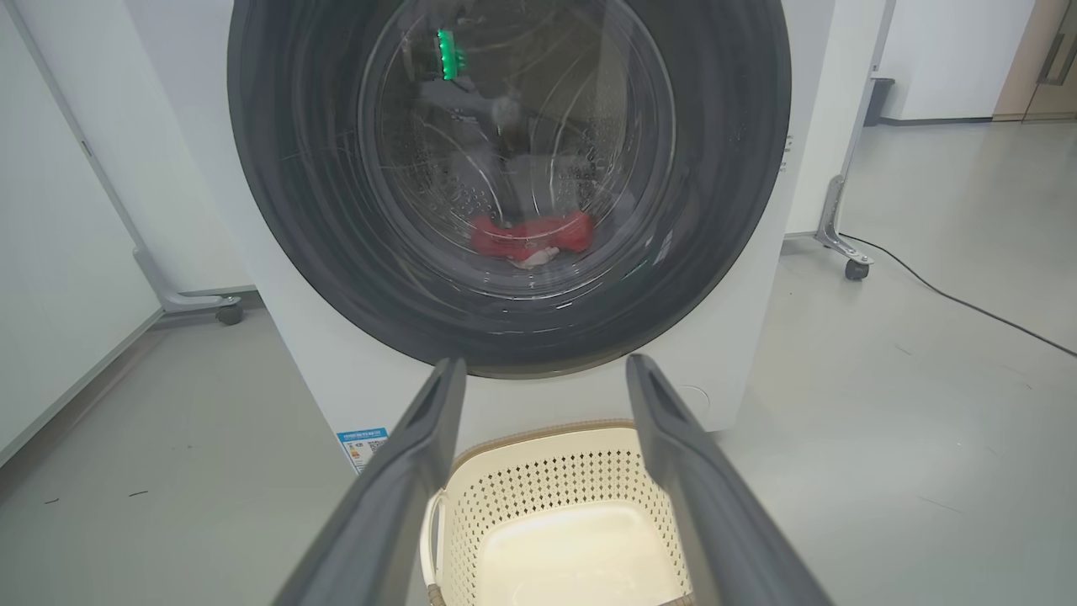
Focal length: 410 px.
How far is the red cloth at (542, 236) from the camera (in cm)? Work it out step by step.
Real size: about 14.9 cm
Endpoints: (471, 239), (593, 234)
Apparent size = sqrt((593 - 471)^2 + (239 - 234)^2) = 122 px
Depth = focal length * real size / apparent size = 410 * 14.9 / 122 = 50.1 cm
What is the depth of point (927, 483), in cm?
53.0
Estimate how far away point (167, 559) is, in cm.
51.2
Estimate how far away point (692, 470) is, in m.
0.066
